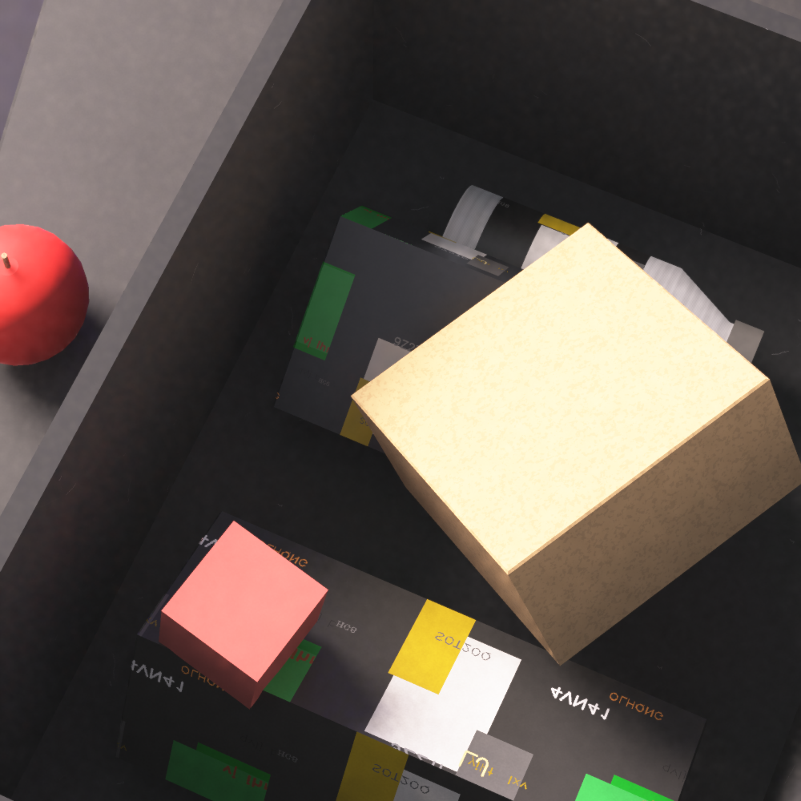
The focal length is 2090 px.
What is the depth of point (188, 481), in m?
0.91
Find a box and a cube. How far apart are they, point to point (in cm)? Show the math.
Box: pixel (581, 439), depth ≈ 74.8 cm
Cube: pixel (241, 614), depth ≈ 73.9 cm
Difference across the image ≈ 13.6 cm
Depth difference = 74.8 - 73.9 = 0.9 cm
Distance = √(difference across the image² + depth difference²) = √(13.6² + 0.9²) = 13.6 cm
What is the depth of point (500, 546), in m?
0.73
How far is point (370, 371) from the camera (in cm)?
87.3
